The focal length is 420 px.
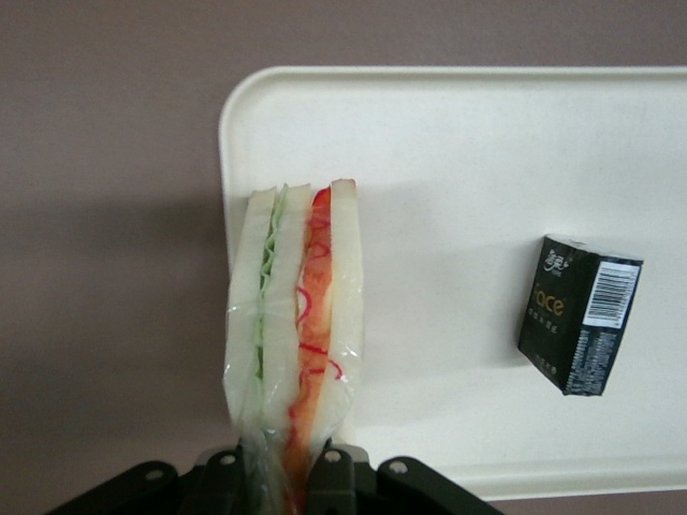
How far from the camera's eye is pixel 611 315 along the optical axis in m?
0.203

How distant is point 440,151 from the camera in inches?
9.25

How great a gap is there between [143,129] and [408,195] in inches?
5.90

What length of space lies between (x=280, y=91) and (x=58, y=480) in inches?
11.10

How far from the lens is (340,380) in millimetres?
145

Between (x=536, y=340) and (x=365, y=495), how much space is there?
171mm

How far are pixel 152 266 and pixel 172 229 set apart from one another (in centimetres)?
2.5

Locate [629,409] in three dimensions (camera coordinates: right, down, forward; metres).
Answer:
(0.192, 0.099, 0.281)

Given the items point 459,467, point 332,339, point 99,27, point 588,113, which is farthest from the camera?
point 459,467

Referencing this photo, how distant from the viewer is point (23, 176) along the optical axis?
22.5 centimetres

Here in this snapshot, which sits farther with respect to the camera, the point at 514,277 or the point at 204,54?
the point at 514,277

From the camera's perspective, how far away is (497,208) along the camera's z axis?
0.801 ft

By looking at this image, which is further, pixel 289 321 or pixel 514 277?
pixel 514 277

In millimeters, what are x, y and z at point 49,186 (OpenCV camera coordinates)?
(-163, -42, 227)

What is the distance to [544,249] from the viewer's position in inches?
9.61

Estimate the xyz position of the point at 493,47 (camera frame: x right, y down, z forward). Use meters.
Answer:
(0.080, -0.117, 0.224)

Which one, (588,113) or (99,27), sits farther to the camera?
(588,113)

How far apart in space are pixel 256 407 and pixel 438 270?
0.147 meters

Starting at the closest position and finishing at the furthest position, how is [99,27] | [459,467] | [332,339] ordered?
[332,339]
[99,27]
[459,467]

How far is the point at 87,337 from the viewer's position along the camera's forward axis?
248mm

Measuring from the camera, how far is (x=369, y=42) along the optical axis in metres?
0.220

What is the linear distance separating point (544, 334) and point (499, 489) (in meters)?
0.130

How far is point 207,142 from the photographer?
8.93 inches
